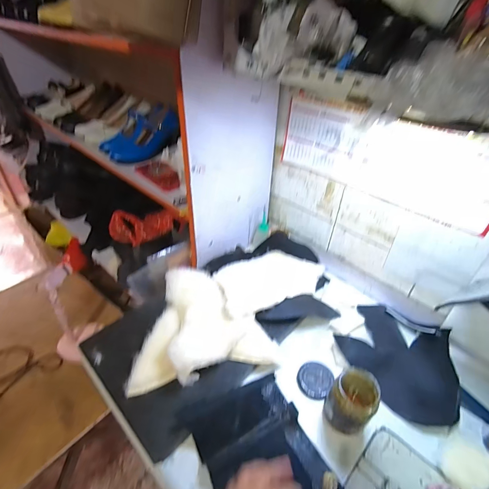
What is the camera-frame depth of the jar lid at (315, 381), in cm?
53.0
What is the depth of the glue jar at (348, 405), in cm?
45.6
